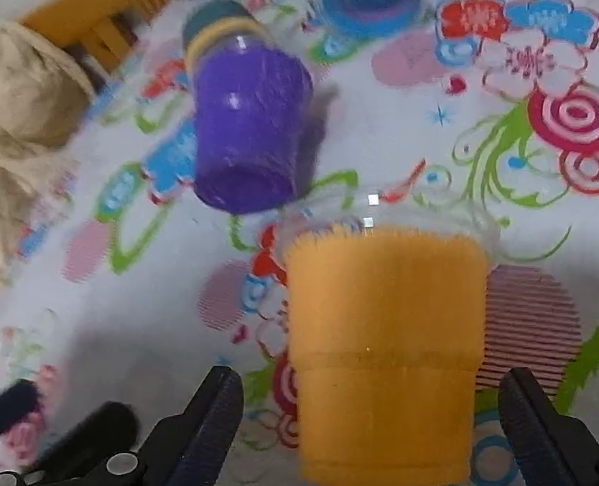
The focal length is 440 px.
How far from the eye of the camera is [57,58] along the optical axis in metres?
0.72

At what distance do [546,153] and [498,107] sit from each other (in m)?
0.04

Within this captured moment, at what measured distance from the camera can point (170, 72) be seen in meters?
0.42

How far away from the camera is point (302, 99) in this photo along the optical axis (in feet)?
0.76

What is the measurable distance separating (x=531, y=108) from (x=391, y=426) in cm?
18.1

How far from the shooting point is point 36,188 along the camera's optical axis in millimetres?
614

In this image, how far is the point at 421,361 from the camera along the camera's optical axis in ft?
0.37

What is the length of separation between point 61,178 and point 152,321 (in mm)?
263

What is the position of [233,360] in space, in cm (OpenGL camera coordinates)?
(-3.2, -5.5, -20.2)

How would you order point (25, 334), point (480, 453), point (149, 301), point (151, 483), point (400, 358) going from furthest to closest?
point (25, 334)
point (149, 301)
point (480, 453)
point (400, 358)
point (151, 483)

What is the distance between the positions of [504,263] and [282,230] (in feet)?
0.37

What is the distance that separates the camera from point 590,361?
131 mm

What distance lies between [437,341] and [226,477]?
118mm

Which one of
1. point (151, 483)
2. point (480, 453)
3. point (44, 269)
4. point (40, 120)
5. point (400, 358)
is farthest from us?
point (40, 120)

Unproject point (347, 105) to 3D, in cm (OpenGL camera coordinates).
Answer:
(2.8, 8.5, -26.4)

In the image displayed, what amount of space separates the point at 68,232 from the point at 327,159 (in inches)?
9.37

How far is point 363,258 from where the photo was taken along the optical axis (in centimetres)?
12.1

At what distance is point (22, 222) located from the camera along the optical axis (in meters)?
0.52

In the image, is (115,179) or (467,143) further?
(115,179)

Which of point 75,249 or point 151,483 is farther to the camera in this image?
point 75,249

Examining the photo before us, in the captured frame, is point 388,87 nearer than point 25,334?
Yes

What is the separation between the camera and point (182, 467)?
7.7 cm

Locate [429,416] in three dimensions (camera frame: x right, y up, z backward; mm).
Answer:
(34, -47, -110)
